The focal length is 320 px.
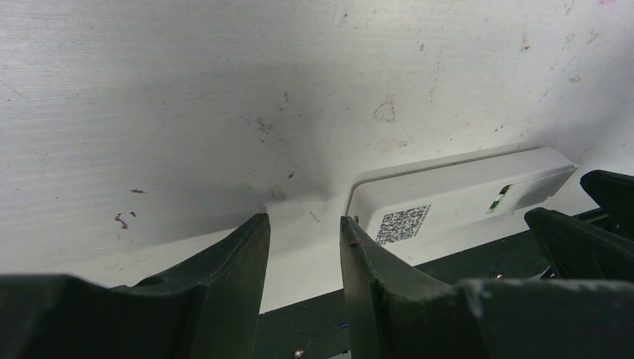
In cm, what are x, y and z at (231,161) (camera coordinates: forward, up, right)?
(12.5, 0.9, -3.2)

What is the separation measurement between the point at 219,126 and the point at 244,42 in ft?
0.10

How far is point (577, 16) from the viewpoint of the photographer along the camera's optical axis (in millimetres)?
146

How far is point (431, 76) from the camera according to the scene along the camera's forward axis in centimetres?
13.6

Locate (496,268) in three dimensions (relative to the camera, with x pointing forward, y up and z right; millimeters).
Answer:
(353, -93, 199)

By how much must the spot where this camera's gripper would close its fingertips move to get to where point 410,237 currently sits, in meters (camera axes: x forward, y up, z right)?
(0.028, -0.013, 0.058)

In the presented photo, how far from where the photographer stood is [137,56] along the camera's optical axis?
0.09m

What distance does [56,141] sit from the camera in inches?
3.77

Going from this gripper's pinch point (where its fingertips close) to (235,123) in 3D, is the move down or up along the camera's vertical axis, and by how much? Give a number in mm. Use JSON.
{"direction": "up", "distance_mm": 38}

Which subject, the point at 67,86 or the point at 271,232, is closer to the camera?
the point at 67,86

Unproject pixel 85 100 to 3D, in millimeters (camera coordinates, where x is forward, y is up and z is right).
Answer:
(92, 24, -66)

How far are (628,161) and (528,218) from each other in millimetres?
190

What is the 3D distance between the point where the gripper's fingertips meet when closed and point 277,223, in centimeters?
1.7

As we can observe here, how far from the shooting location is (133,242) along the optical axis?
0.435 ft

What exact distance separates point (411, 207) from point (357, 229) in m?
0.05

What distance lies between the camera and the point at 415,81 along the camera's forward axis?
134 mm

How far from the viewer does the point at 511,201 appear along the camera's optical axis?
0.647 ft

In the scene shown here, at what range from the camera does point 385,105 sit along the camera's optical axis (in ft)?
0.45

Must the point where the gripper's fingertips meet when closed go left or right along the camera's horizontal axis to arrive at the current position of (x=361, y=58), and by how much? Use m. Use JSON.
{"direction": "right", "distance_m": 0.022}

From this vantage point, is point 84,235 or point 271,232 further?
point 271,232

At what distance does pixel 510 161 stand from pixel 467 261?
0.15m

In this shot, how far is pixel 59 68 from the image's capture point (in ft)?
0.28

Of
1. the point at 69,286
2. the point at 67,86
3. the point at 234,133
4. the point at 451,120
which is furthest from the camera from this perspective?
the point at 451,120

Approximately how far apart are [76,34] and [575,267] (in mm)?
243

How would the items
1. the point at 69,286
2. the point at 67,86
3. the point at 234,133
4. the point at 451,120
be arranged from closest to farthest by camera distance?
the point at 69,286, the point at 67,86, the point at 234,133, the point at 451,120

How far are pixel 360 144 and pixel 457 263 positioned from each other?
0.682 ft
